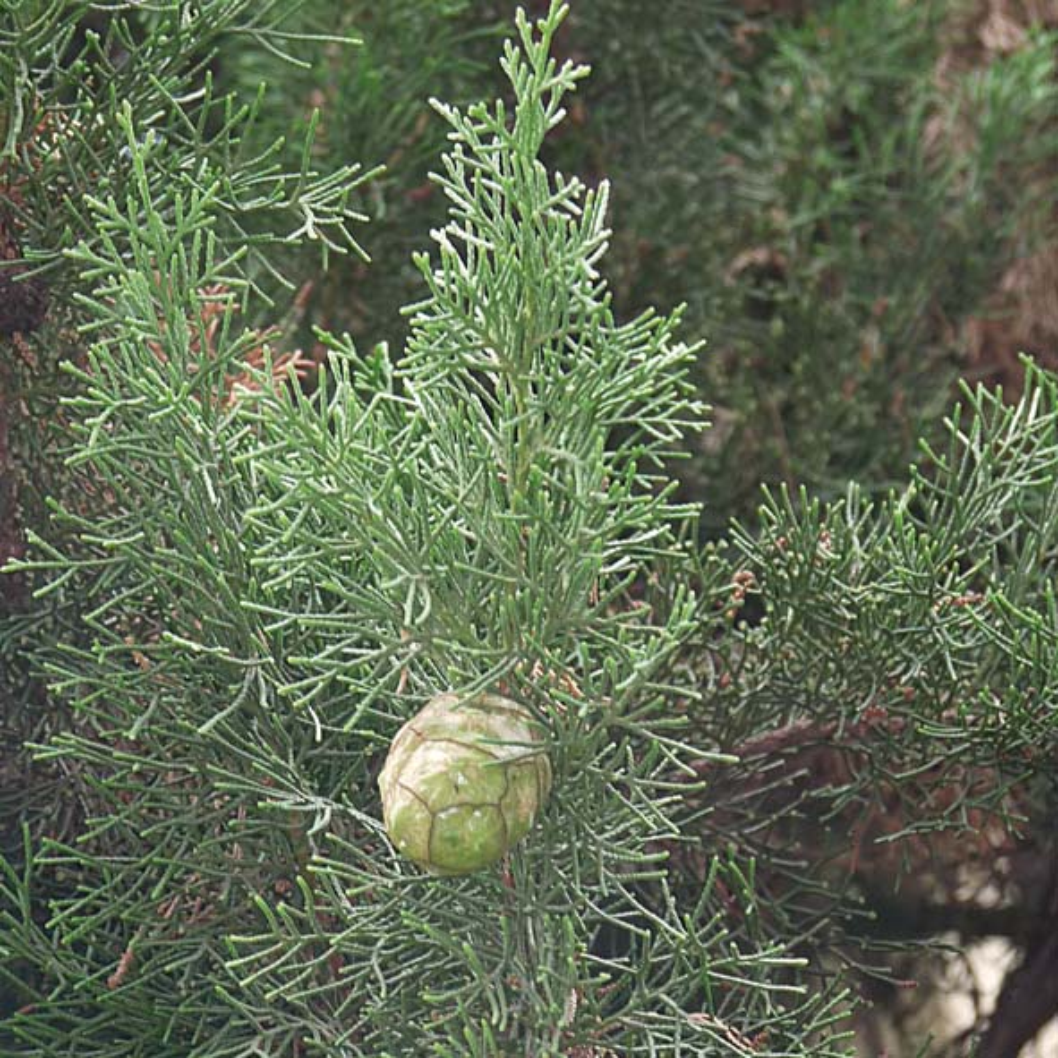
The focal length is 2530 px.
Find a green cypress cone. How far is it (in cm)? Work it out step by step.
Pixel: (464, 783)
Endpoints: (416, 861), (511, 700)
Size in pixels = √((511 − 416)² + (861 − 700)²) = 187 px
True size ≈ 3.1 cm
Depth = focal length × true size / size in pixels = 2530 × 3.1 / 187 = 41.9 cm
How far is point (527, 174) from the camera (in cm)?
42.5
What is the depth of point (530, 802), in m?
0.43
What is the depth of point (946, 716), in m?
0.52
